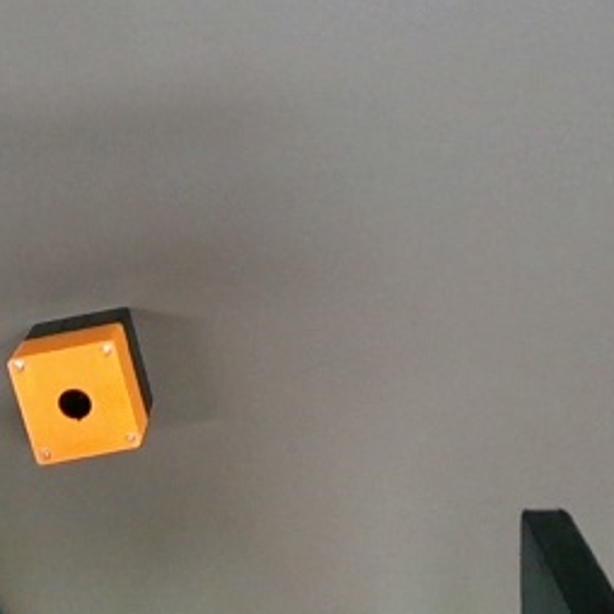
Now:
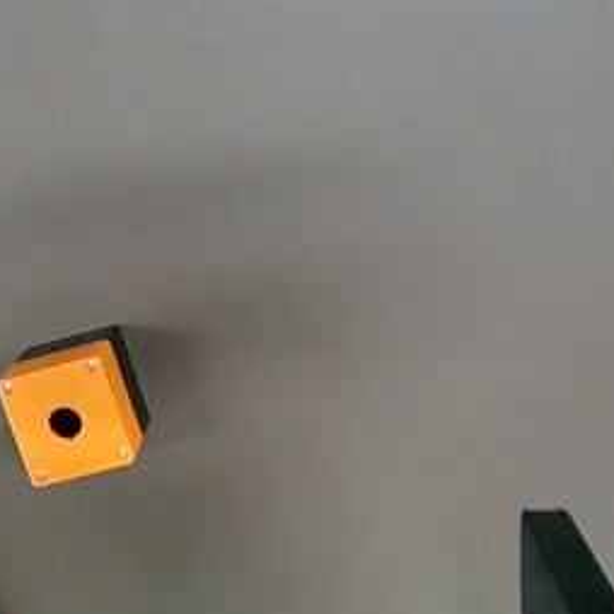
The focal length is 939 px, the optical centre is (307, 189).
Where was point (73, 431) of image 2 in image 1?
[82, 412]
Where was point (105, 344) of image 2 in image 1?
[117, 327]
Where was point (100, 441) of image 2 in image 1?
[108, 423]
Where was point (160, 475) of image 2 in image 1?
[161, 454]
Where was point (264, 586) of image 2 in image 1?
[253, 566]
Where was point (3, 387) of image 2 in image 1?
[14, 365]
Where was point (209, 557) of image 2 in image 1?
[201, 536]
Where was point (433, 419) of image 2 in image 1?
[431, 416]
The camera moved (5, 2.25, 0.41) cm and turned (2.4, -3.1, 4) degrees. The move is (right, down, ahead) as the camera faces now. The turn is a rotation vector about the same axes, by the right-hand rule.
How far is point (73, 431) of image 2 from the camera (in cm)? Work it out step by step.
In image 1: (82, 412)
Lens distortion: small
With the camera's turn undone = (82, 412) rotated by (-2.4, 3.1, -4) degrees = (150, 465)
Disparity in x = 150 - 73 = 77 px
Pixels from centre = 150 - 307 = -157 px
Depth = (focal length * move right - pixels from centre * move ahead) / disparity = (939 * 5 - (-157) * 0.41) / 77 = (4695 - (-64.37)) / 77 = 4759.37 / 77 = 61.8 cm
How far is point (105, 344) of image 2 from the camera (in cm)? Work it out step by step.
In image 1: (117, 327)
Lens distortion: small
With the camera's turn undone = (117, 327) rotated by (-2.4, 3.1, -4) degrees = (180, 377)
Disparity in x = 180 - 105 = 75 px
Pixels from centre = 180 - 307 = -127 px
Depth = (focal length * move right - pixels from centre * move ahead) / disparity = (939 * 5 - (-127) * 0.41) / 75 = (4695 - (-52.07)) / 75 = 4747.07 / 75 = 63.3 cm
